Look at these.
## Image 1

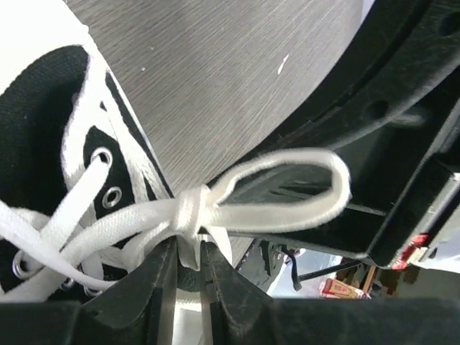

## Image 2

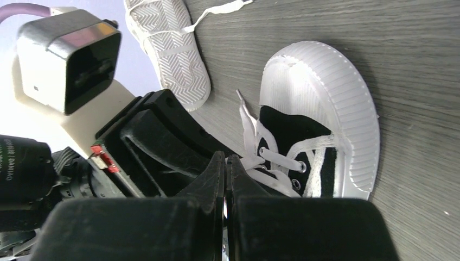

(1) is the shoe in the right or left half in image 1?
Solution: left
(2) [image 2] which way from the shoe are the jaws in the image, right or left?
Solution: left
